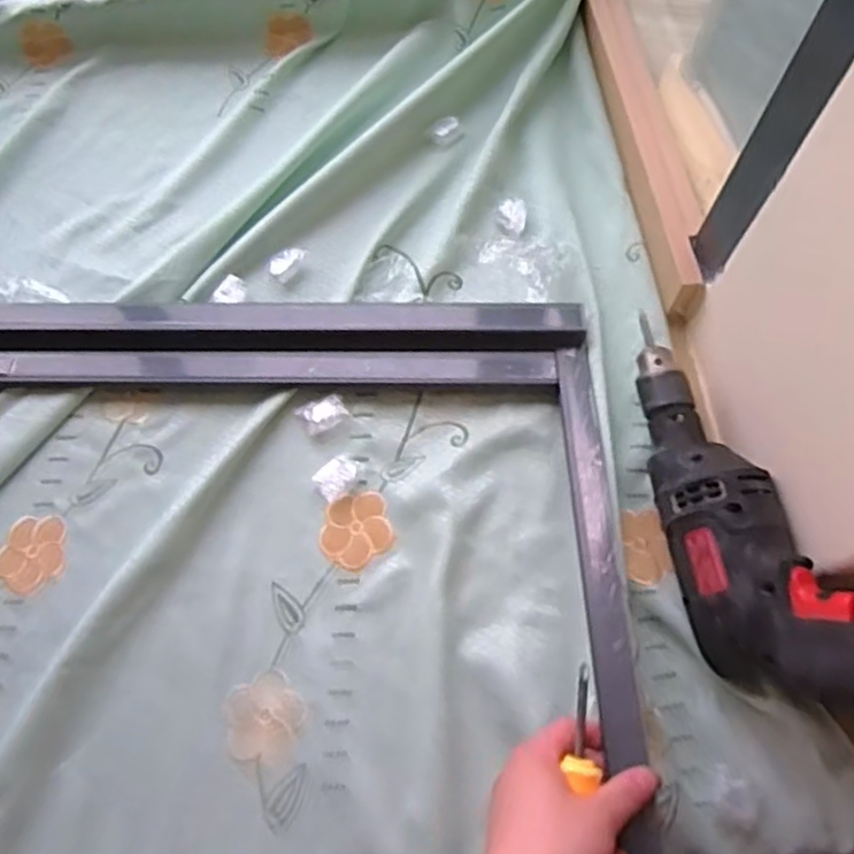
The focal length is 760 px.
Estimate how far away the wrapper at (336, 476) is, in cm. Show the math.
Edges: (317, 493), (358, 462)
Real size ≈ 4.3 cm
Apparent size = √((358 − 317)² + (493 − 462)²) = 51 px
Depth = focal length × real size ÷ apparent size = 760 × 4.3 ÷ 51 = 64.1 cm
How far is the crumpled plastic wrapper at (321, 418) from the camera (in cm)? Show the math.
Edges: (304, 424), (346, 406)
Real size ≈ 4.1 cm
Apparent size = √((346 − 304)² + (424 − 406)²) = 46 px
Depth = focal length × real size ÷ apparent size = 760 × 4.1 ÷ 46 = 67.7 cm
